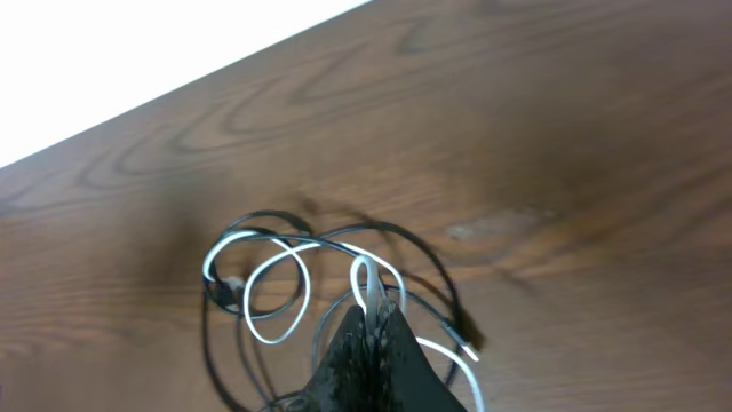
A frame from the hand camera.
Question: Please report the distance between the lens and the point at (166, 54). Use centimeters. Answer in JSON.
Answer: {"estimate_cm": 49.0}

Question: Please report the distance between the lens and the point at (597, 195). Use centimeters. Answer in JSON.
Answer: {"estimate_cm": 27.6}

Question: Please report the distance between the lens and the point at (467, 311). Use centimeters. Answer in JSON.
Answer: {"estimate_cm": 28.5}

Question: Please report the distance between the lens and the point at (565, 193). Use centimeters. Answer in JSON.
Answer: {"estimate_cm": 28.6}

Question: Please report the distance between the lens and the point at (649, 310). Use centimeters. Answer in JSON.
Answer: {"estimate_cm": 24.1}

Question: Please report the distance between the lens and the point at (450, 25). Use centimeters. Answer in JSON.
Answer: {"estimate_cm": 38.6}

